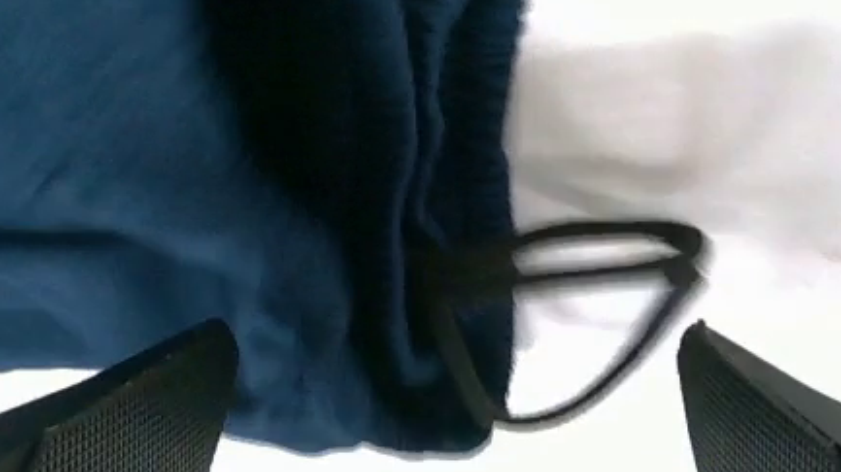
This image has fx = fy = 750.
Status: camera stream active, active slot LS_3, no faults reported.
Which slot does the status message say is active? The active slot is LS_3.
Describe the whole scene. A piece of dark blue fabric with a gathered edge lies on a bright white surface, and a black cord loops out from that edge. Two dark, textured gripper fingers reach in from the lower left and lower right corners. Part of the white area at the upper right looks like soft, wrinkled cloth.
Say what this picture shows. It shows a gripper's two fingers near a dark blue garment with a looped black drawstring, on a white surface.
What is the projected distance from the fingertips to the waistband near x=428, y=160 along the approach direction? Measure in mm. About 43 mm
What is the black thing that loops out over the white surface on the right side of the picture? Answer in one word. Cord
